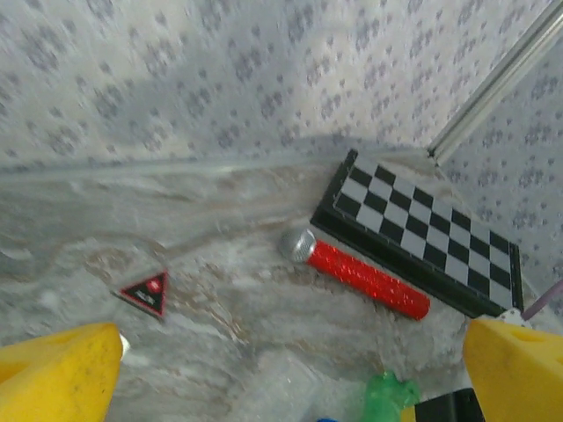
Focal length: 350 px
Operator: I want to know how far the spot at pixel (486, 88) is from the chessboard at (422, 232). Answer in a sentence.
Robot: The real-world distance between the spot at pixel (486, 88) and the chessboard at (422, 232) is approximately 15.2 inches.
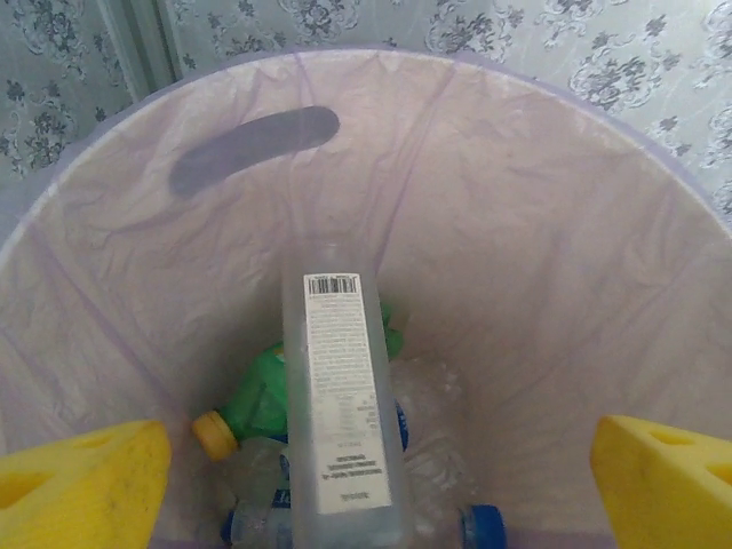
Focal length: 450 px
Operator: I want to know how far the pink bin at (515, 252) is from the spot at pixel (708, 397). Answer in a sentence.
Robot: The real-world distance between the pink bin at (515, 252) and the spot at pixel (708, 397) is approximately 4.6 inches.
